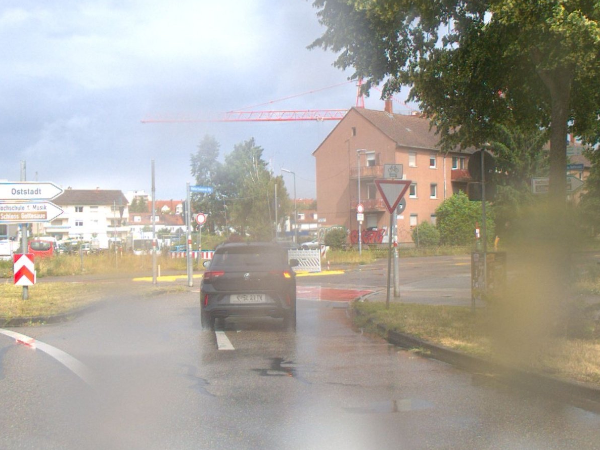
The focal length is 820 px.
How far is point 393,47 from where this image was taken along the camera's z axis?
45.5 feet

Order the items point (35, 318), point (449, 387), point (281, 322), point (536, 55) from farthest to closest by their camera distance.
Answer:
point (35, 318), point (281, 322), point (536, 55), point (449, 387)

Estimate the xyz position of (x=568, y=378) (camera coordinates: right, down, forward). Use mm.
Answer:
(2807, 1534, 8599)

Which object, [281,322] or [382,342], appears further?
[281,322]

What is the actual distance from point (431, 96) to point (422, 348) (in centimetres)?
560

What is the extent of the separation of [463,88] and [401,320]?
4.34 meters

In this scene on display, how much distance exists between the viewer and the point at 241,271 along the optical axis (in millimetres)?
14289

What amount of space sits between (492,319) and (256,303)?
419 cm

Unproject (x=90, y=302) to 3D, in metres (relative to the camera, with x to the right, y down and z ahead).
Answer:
(-5.03, 1.77, 19.44)

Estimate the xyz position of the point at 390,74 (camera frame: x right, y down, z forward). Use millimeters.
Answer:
(1599, -2526, 14437)

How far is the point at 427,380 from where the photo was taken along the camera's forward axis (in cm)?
914

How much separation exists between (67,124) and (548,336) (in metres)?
13.3

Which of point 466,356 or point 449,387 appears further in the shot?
point 466,356

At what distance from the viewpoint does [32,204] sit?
66.8 ft

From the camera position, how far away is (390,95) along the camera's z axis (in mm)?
15303

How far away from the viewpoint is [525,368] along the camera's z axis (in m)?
9.32

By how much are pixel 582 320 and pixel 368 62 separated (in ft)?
17.3

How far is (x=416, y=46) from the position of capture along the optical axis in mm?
14940

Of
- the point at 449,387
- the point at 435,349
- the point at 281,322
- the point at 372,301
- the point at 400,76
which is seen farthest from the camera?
the point at 372,301

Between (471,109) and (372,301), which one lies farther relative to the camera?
(372,301)

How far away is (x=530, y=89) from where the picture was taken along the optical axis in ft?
48.8

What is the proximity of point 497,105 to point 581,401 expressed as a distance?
8.15 m

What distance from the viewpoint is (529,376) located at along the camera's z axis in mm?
9170
